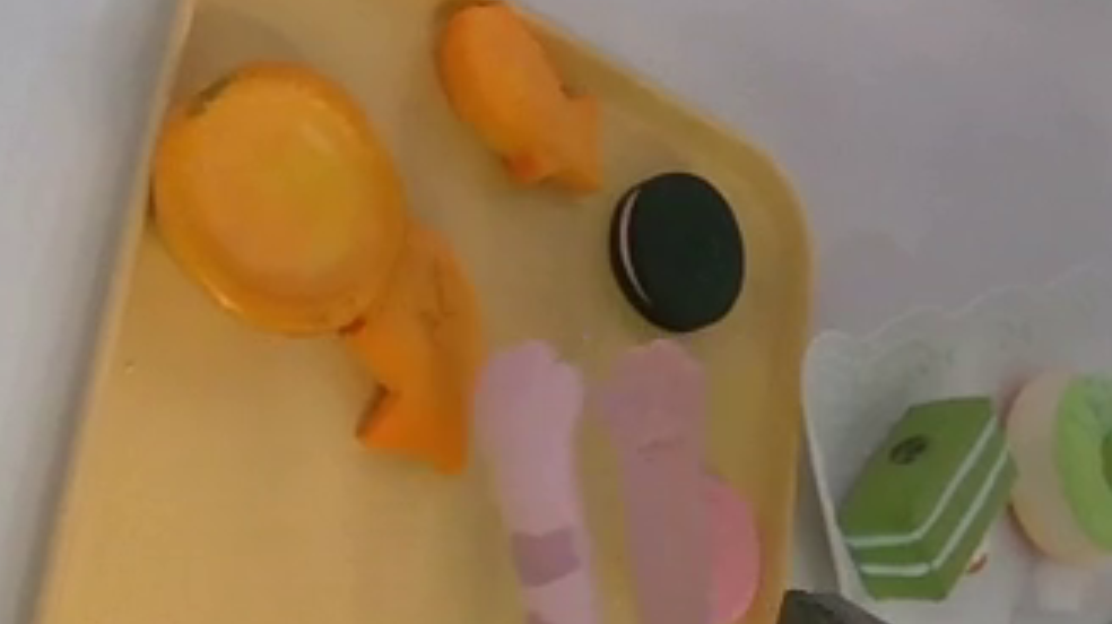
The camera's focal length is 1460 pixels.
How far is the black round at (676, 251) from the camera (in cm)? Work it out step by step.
Actual size ~ 4.6 cm
Edges: (651, 177), (702, 328)
Size in pixels = sqrt((702 - 651)**2 + (328 - 177)**2) = 159 px
Distance = focal length * actual size / size in pixels = 1460 * 4.6 / 159 = 42.2 cm
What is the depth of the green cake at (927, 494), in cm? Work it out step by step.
Actual size ~ 4.3 cm
Edges: (873, 458), (989, 535)
Size in pixels = sqrt((989 - 873)**2 + (535 - 458)**2) = 139 px
Distance = focal length * actual size / size in pixels = 1460 * 4.3 / 139 = 45.2 cm
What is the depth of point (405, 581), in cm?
36.7
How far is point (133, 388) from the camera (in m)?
0.33
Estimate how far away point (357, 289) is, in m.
0.34
